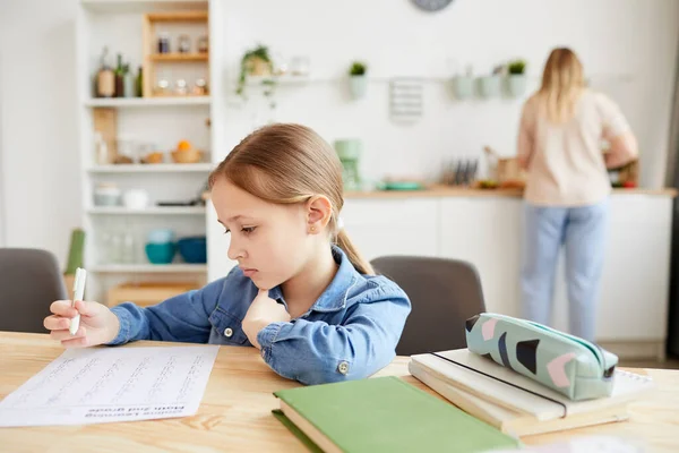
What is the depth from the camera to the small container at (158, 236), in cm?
384.8
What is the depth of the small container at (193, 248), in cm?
381.6
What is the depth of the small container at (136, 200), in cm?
381.1
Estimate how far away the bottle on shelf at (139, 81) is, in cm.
386.9
